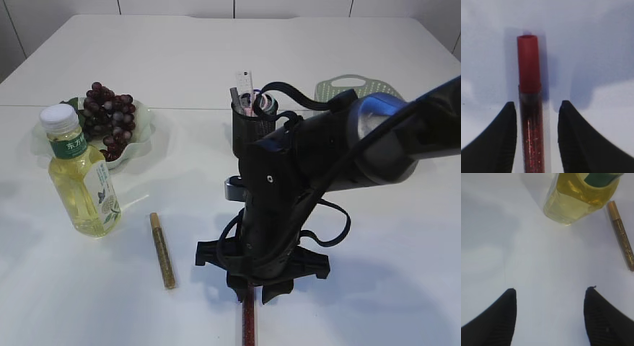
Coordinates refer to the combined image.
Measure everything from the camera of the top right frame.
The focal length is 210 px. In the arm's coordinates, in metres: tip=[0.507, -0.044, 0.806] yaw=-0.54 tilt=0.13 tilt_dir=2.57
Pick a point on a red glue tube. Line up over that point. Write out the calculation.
Red glue tube: at (529, 97)
Spot straight below the gripper: (535, 107)
Error right in the image ≈ -0.004 m
Error up in the image ≈ 0.007 m
Image right, in the arm's axes = (cos(yaw), sin(yaw)) = (cos(-0.54), sin(-0.54)) = (0.858, -0.514)
Image up, in the arm's axes = (-sin(yaw), cos(yaw)) = (0.514, 0.858)
Move = error right · image right + error up · image up = -0.004 · (0.858, -0.514) + 0.007 · (0.514, 0.858) = (0.000, 0.008) m
Goal = tip + move = (0.507, -0.044) + (0.000, 0.008) = (0.507, -0.036) m
Length of the move = √(0.000² + 0.008²) = 0.008 m
Lined up already (within 0.02 m)? 0.008 < 0.02, so yes
